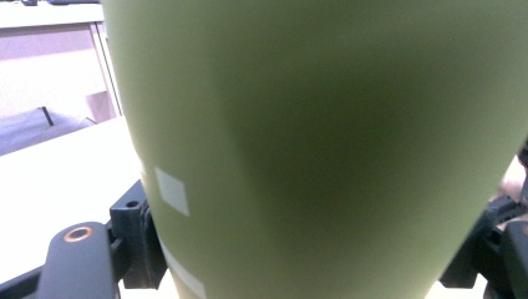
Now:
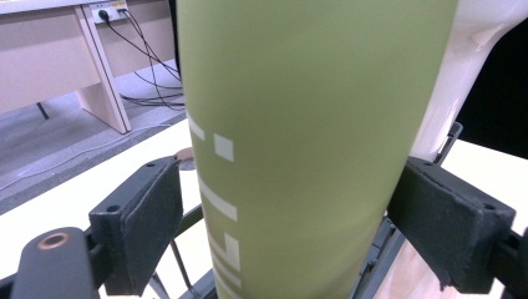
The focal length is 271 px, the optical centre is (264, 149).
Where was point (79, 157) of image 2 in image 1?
hidden
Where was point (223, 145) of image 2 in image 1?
moved
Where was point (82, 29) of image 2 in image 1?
[95, 42]
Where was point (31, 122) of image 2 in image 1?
[37, 128]
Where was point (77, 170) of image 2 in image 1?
hidden
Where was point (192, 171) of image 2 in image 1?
hidden
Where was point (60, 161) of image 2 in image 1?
hidden
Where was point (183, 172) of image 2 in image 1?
hidden
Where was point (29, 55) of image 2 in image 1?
[46, 63]
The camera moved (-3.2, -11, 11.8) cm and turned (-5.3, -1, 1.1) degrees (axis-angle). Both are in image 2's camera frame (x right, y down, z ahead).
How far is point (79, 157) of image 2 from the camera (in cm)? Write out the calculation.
Same point in image 1: hidden, so can't triangulate
Depth by eye ≈ 138.1 cm
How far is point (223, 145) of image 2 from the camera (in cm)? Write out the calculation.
Same point in image 1: it moved, so can't triangulate
Depth by eye ≈ 6.5 cm
